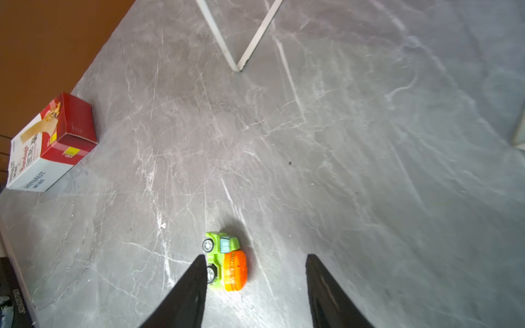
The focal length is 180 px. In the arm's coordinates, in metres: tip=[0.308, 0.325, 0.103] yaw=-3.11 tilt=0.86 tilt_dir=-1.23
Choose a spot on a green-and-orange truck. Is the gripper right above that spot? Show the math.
Green-and-orange truck: pixel (225, 262)
Going straight down, the gripper lands at: (286, 246)
Gap right in the image ~ -0.050 m
Gap up in the image ~ -0.011 m
Image right, in the arm's axes = (cos(yaw), sin(yaw)) = (cos(-3.11), sin(-3.11)) = (-1.000, -0.032)
Image up, in the arm's axes = (-sin(yaw), cos(yaw)) = (0.032, -1.000)
Move = gap right * image right + gap up * image up = -0.050 * (-1.000, -0.032) + (-0.011) * (0.032, -1.000) = (0.050, 0.013) m
New position = tip + move = (0.308, 0.325) + (0.050, 0.013) = (0.358, 0.338) m
Length of the move = sqrt(0.050**2 + 0.013**2) = 0.052 m
Lined up (within 0.02 m)? 0.052 >= 0.02, so no
